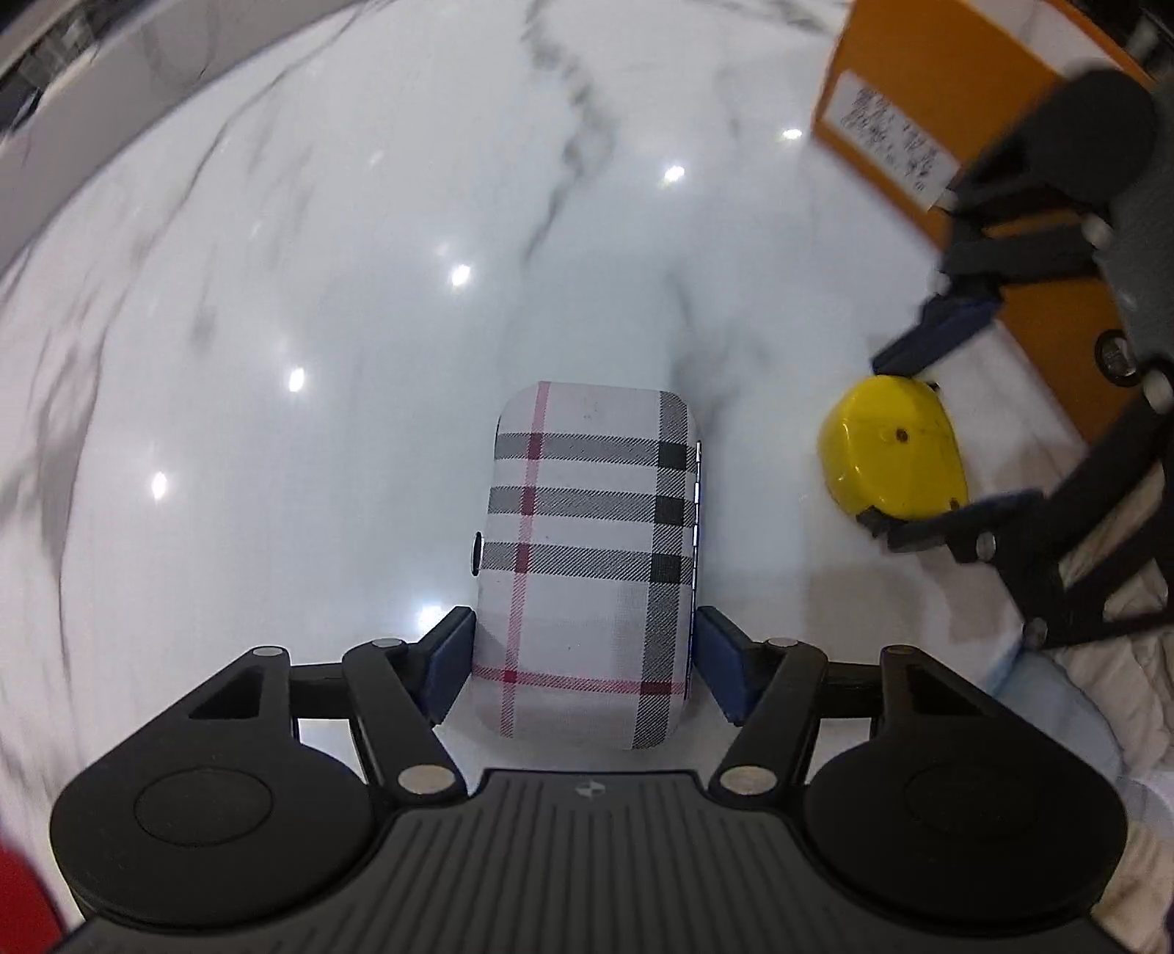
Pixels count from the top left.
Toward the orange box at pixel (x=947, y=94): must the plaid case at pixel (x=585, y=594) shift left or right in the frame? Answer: Right
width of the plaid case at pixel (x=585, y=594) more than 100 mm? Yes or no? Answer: No
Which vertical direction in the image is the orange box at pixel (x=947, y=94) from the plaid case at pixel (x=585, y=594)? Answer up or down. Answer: Up
